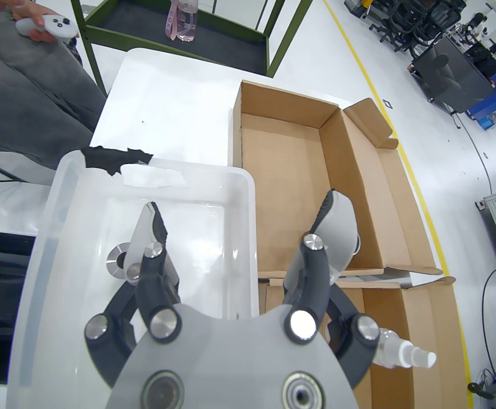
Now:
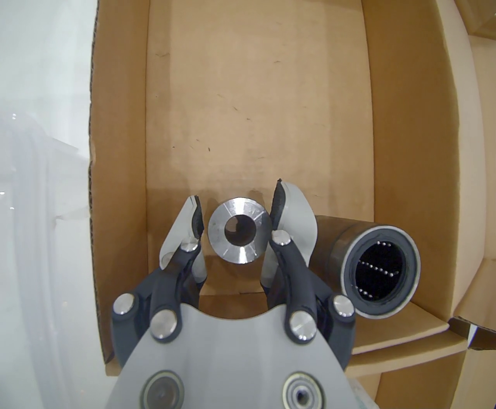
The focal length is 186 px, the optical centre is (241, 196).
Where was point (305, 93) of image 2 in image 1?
[300, 176]
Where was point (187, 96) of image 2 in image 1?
[251, 174]
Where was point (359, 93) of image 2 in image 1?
[323, 177]
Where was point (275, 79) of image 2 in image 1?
[287, 170]
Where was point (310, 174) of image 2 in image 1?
[307, 211]
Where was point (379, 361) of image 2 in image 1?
[355, 281]
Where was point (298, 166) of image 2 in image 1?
[301, 207]
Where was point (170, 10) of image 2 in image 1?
[242, 138]
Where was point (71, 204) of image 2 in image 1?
[194, 219]
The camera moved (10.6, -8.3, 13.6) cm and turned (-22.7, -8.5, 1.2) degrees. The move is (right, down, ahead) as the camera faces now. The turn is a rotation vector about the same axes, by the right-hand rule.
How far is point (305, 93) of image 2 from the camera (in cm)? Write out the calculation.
In image 1: (300, 176)
Lens distortion: small
Corrected for the turn = (300, 176) rotated by (22.7, 8.5, -1.2) degrees = (342, 87)
Parallax in x = 342 − 305 = 37 px
Pixels from centre = 342 − 241 = 101 px
Depth = (focal length × move right − pixels from centre × move ahead) / parallax = (186 × 10.6 − 101 × 13.6) / 37 = (1971.6 − 1373.6) / 37 = 598 / 37 = 16.2 cm
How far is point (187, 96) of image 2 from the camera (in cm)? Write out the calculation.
In image 1: (251, 174)
Lens distortion: small
Corrected for the turn = (251, 174) rotated by (22.7, 8.5, -1.2) degrees = (282, 89)
Parallax in x = 282 − 187 = 95 px
Pixels from centre = 282 − 241 = 41 px
Depth = (focal length × move right − pixels from centre × move ahead) / parallax = (186 × 10.6 − 41 × 13.6) / 95 = (1971.6 − 557.6) / 95 = 1414 / 95 = 14.9 cm
